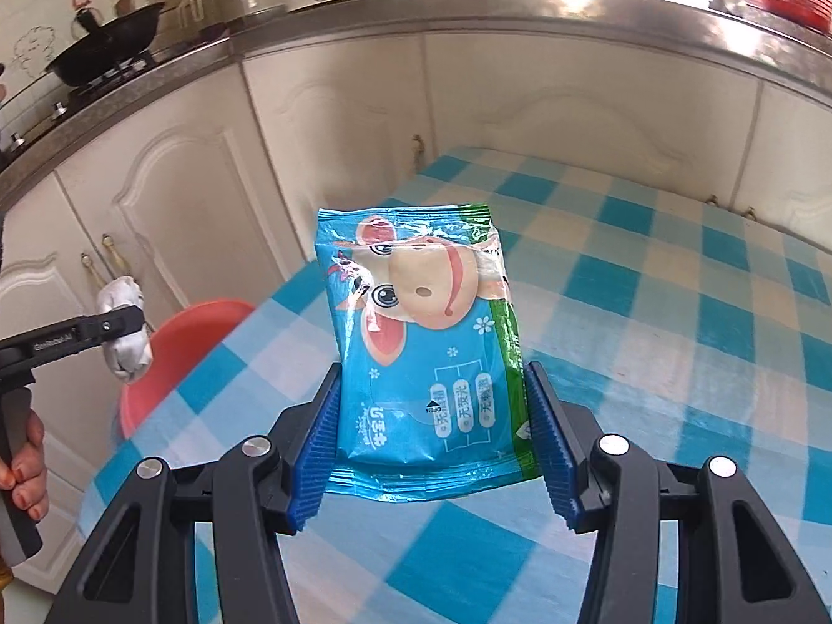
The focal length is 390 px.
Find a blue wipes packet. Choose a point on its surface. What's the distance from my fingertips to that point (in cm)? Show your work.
Where the fingertips would meet: at (444, 381), depth ≈ 12.9 cm
Blue wipes packet: at (432, 423), depth ≈ 10.7 cm
Forward = object depth − fingertip depth = 10.7 − 12.9 = -2.2 cm
Right of the fingertips ≈ -0.3 cm
Down from the fingertips ≈ 0.7 cm
Distance = √(forward² + right² + down²) = √((-2.2)² + (-0.3)² + 0.7²) = 2.3 cm
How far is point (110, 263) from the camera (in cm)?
48.7
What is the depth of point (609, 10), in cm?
28.0
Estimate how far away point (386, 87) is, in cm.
49.7
